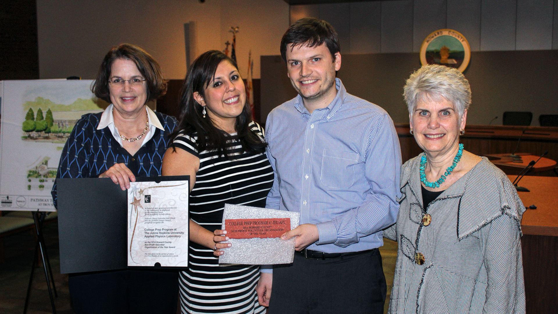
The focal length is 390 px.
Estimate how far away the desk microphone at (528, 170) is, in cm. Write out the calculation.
Opposite edges: (545, 151), (526, 191)
Real size across the line of sight ≈ 34.0 cm
Size in the image = √((545 - 526)² + (191 - 151)²) = 44 px
Distance from the camera = focal length × real size / size in the image = 390 × 34.0 / 44 = 301.4 cm
